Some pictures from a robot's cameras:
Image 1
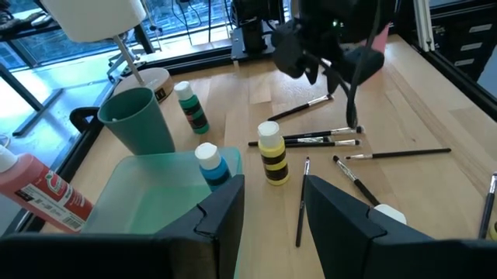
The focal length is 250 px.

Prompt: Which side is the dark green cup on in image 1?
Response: Left.

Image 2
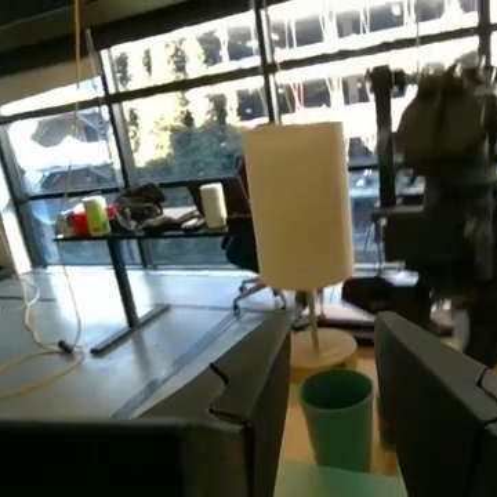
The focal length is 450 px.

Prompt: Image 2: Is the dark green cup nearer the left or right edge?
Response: Right.

